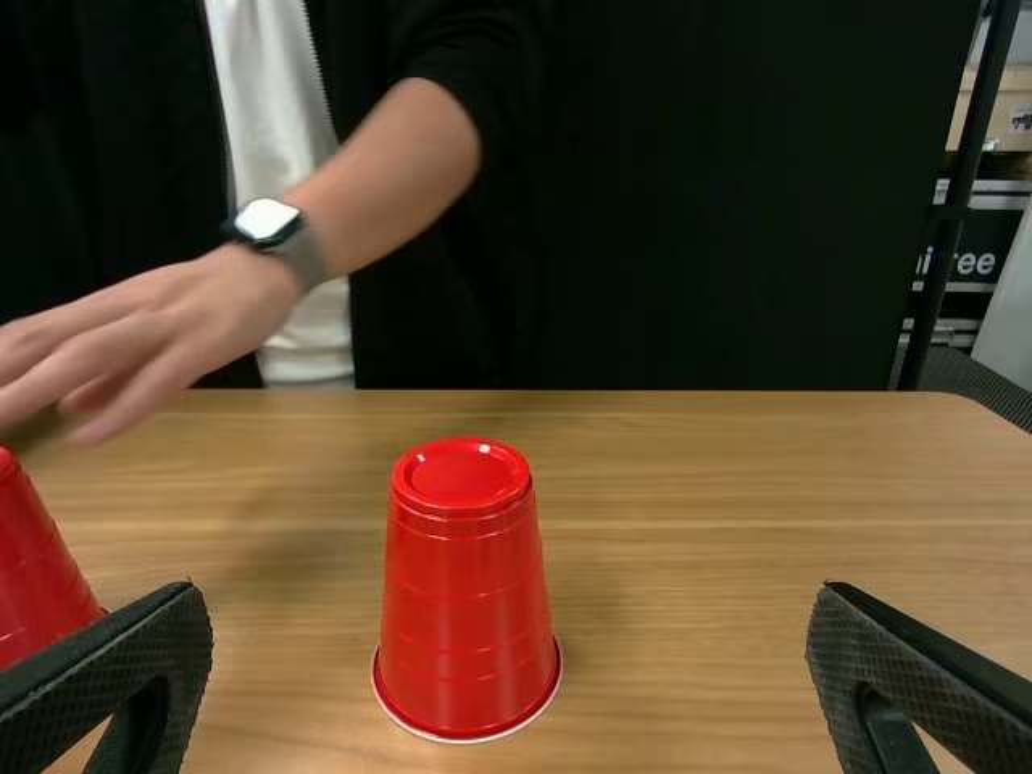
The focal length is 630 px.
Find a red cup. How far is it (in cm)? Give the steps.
Position in the image: (468, 665)
Opposite edges: (466, 441), (466, 742)
Apparent size = 742 - 441 = 301 px
Physical size: about 13.7 cm
Depth = focal length * physical size / apparent size = 630 * 13.7 / 301 = 28.7 cm
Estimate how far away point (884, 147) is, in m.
0.758
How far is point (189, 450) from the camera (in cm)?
52.9
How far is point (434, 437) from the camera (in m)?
0.548
